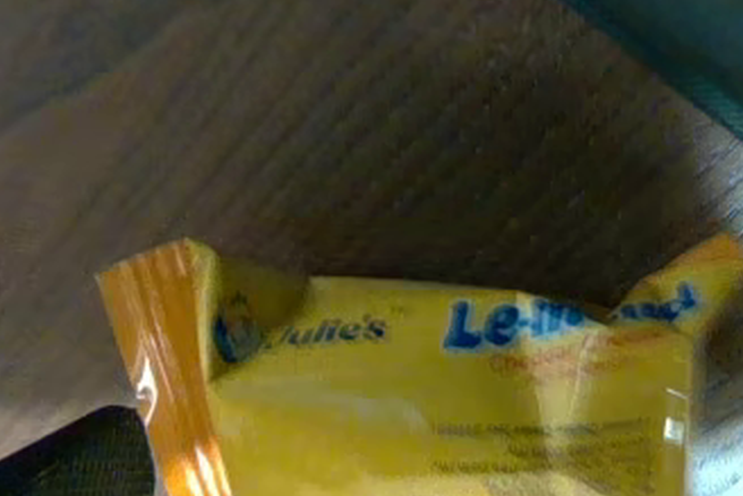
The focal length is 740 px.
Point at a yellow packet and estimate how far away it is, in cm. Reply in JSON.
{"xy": [417, 435], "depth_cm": 8.2}
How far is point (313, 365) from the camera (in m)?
0.086
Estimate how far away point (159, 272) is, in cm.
8.7
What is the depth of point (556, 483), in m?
0.082
